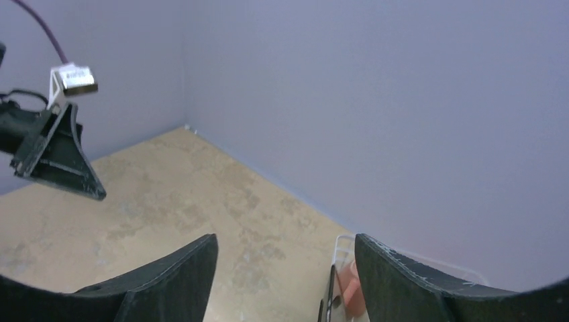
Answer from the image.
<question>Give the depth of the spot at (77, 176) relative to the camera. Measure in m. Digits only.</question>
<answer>0.353</answer>
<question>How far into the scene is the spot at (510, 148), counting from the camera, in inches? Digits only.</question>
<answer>19.3</answer>
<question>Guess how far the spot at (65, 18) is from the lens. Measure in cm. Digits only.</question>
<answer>64.2</answer>
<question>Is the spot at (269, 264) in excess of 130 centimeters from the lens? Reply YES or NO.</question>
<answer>NO</answer>
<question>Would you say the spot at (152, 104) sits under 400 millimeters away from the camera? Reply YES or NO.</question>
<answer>NO</answer>
